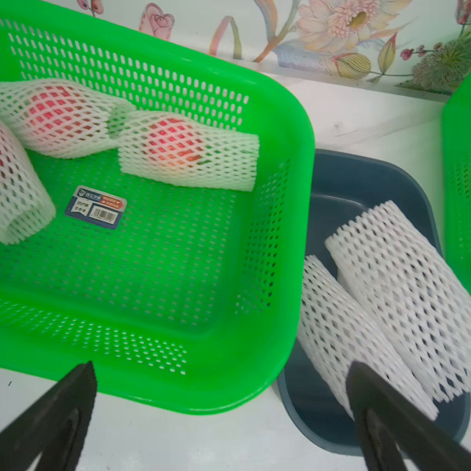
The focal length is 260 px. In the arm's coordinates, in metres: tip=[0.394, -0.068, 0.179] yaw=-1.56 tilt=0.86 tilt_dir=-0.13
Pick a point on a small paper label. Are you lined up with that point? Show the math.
Small paper label: pixel (98, 211)
Where the gripper would land, going straight down: (200, 360)
Offset right in the image ≈ -0.104 m
Offset up in the image ≈ 0.129 m
Image right, in the arm's axes = (cos(yaw), sin(yaw)) = (cos(-1.56), sin(-1.56)) = (0.011, -1.000)
Image up, in the arm's axes = (-sin(yaw), cos(yaw)) = (1.000, 0.011)
Move = offset right × image right + offset up × image up = -0.104 × (0.011, -1.000) + 0.129 × (1.000, 0.011) = (0.128, 0.105) m
New position = tip + move = (0.394, -0.068) + (0.128, 0.105) = (0.522, 0.037) m
Distance to move = √(0.128² + 0.105²) = 0.166 m
Lined up (within 0.02 m)? 0.166 ≥ 0.02, so no
